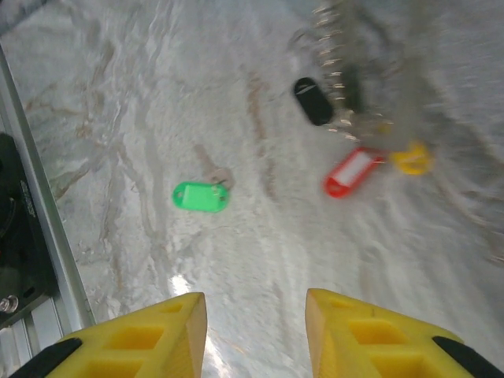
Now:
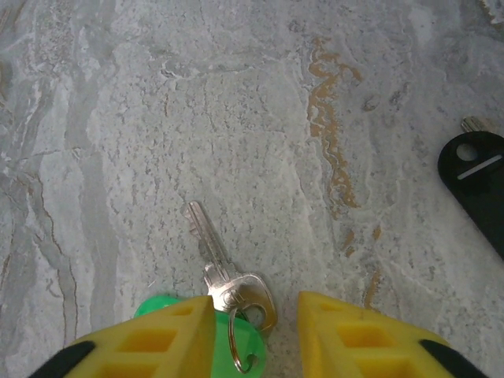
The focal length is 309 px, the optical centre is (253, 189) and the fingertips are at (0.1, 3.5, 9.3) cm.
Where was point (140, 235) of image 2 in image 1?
[174, 161]
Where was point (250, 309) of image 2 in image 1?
[223, 181]
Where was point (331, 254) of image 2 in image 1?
[254, 158]
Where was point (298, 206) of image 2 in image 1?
[242, 141]
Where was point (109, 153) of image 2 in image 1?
[157, 130]
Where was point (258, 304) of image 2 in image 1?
[226, 179]
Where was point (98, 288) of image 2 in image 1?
[155, 186]
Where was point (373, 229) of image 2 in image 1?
[271, 146]
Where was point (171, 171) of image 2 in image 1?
[187, 134]
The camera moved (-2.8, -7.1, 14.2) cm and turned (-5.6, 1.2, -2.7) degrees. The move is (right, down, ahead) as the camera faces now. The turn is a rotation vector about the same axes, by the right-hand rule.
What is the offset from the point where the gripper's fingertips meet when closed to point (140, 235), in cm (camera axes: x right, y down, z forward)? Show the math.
Match in image 1: (174, 161)
Lens distortion: small
Without the rotation = (174, 161) rotated by (5.6, -1.2, 2.7) degrees = (168, 126)
Shift in y = 126 - 235 = -109 px
Pixels from centre = 126 - 189 = -63 px
Depth = (focal length · move down - pixels from centre · move ahead) / shift = (309 · (-7.1) - (-63) · 14.2) / (-109) = (-2193.9 - (-894.6)) / (-109) = -1299.3 / (-109) = 11.9 cm
Right of the camera = (x - centre x) · depth / focal length = (140 - 253) · 11.9 / 309 = -4.4 cm
Down from the camera = (y - centre y) · depth / focal length = (235 - 189) · 11.9 / 309 = 1.8 cm
Offset = (right, down, depth) - fingertips = (-4.4, 1.8, 11.9) - (0.1, 3.5, 9.3) = (-4.5, -1.7, 2.6) cm
Between the fingers? no
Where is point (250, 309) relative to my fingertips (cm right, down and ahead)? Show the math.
Match in image 1: (223, 181)
Lens distortion: small
Without the rotation = (223, 181) rotated by (5.6, -1.2, 2.7) degrees = (217, 149)
Shift in y = 149 - 309 = -160 px
Pixels from centre = 149 - 189 = -40 px
Depth = (focal length · move down - pixels from centre · move ahead) / shift = (309 · (-7.1) - (-40) · 14.2) / (-160) = (-2193.9 - (-568)) / (-160) = -1625.9 / (-160) = 10.2 cm
Right of the camera = (x - centre x) · depth / focal length = (250 - 253) · 10.2 / 309 = -0.1 cm
Down from the camera = (y - centre y) · depth / focal length = (309 - 189) · 10.2 / 309 = 4.0 cm
Offset = (right, down, depth) - fingertips = (-0.1, 4.0, 10.2) - (0.1, 3.5, 9.3) = (-0.2, 0.5, 0.9) cm
Between the fingers? maybe
